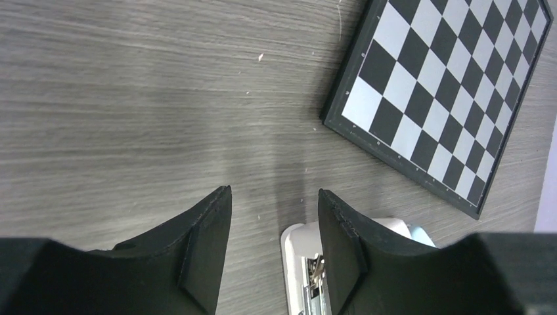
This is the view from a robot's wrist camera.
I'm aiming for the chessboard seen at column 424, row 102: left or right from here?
Right.
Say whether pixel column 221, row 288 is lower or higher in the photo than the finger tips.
Lower.
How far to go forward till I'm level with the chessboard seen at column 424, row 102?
14.5 cm.
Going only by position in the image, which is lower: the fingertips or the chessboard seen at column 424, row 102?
The fingertips.
